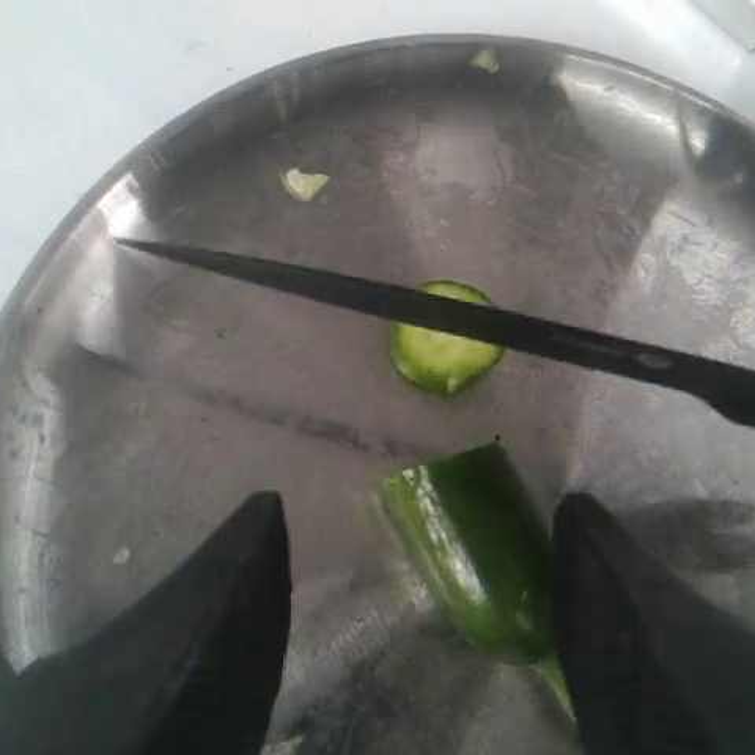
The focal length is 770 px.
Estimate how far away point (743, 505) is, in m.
0.196
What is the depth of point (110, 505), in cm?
16.3
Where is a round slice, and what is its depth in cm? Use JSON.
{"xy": [444, 340], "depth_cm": 18.4}
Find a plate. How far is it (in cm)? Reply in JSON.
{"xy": [69, 409], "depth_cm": 16.8}
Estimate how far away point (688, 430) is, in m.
0.201
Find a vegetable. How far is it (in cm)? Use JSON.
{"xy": [478, 543], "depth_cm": 15.2}
